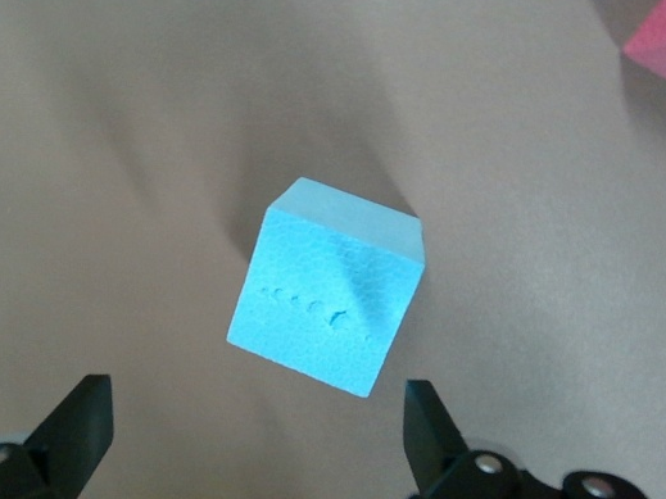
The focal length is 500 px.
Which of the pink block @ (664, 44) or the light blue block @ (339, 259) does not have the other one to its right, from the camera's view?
the pink block

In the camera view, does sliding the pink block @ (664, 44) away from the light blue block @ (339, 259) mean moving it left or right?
right

